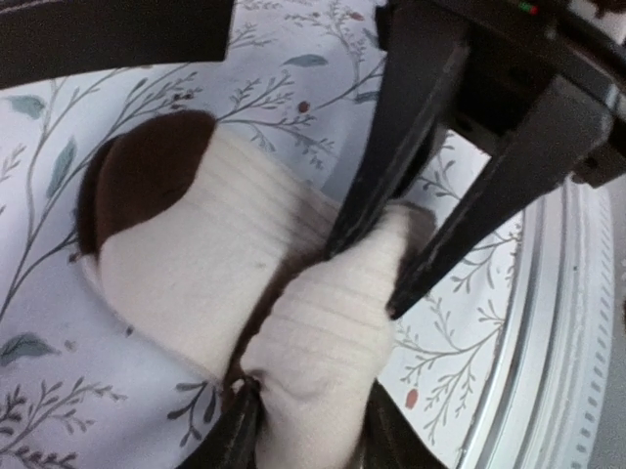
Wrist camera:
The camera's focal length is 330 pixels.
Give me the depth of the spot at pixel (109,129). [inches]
around 4.6 inches
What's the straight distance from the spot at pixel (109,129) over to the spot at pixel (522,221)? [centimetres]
around 22.2 centimetres
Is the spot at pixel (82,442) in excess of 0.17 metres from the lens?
no
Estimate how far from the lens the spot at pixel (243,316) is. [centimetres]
around 9.7 centimetres
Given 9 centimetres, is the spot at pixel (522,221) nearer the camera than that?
no
